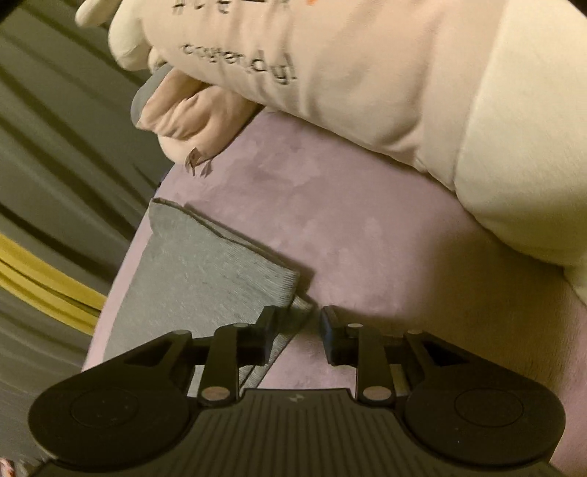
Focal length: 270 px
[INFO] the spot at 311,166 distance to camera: 9 inches
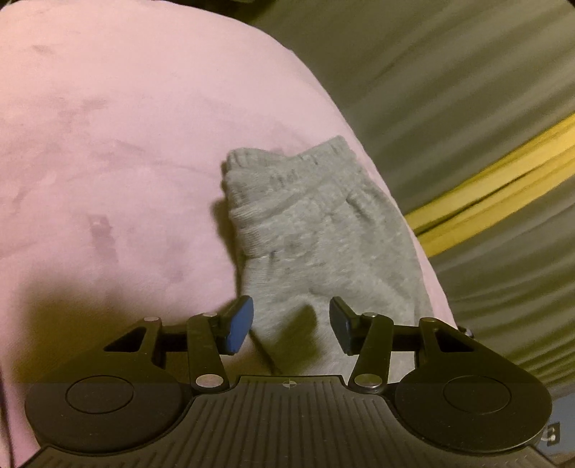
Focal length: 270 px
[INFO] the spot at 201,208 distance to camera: 7 inches
